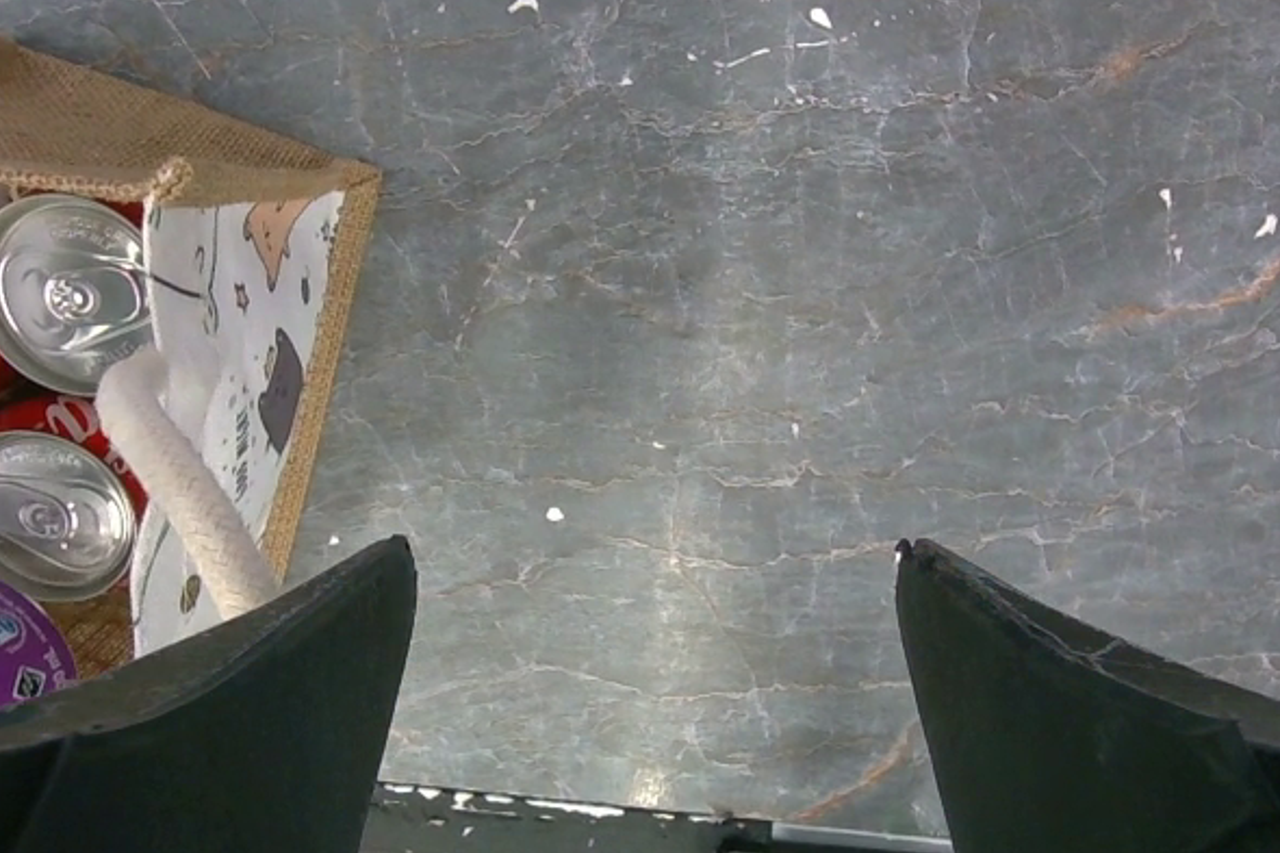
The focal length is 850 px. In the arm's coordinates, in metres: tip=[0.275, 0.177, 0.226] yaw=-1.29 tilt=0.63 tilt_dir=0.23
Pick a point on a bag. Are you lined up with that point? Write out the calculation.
Bag: pixel (257, 226)
Spot straight below the gripper: (639, 383)
Error right in the picture ≈ -0.116 m
Error up in the picture ≈ 0.061 m
Picture right, in the arm's axes = (cos(yaw), sin(yaw)) = (cos(-1.29), sin(-1.29)) = (0.277, -0.961)
Picture up, in the arm's axes = (-sin(yaw), cos(yaw)) = (0.961, 0.277)
Move = error right * picture right + error up * picture up = -0.116 * (0.277, -0.961) + 0.061 * (0.961, 0.277) = (0.026, 0.128) m
Goal = tip + move = (0.275, 0.177) + (0.026, 0.128) = (0.301, 0.305) m
Length of the move = sqrt(0.026^2 + 0.128^2) = 0.131 m
Lined up (within 0.02 m)? 0.131 >= 0.02, so no
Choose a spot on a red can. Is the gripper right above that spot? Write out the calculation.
Red can: pixel (68, 417)
Spot straight below the gripper: (639, 383)
Error right in the picture ≈ -0.167 m
Error up in the picture ≈ 0.009 m (measured in the arm's xy plane; from this camera angle, the point appears below the landing spot)
Picture right, in the arm's axes = (cos(yaw), sin(yaw)) = (cos(-1.29), sin(-1.29)) = (0.277, -0.961)
Picture up, in the arm's axes = (-sin(yaw), cos(yaw)) = (0.961, 0.277)
Move = error right * picture right + error up * picture up = -0.167 * (0.277, -0.961) + 0.009 * (0.961, 0.277) = (-0.038, 0.163) m
Goal = tip + move = (0.275, 0.177) + (-0.038, 0.163) = (0.237, 0.340) m
Length of the move = sqrt((-0.038)^2 + 0.163^2) = 0.167 m
Lined up (within 0.02 m)? 0.167 >= 0.02, so no
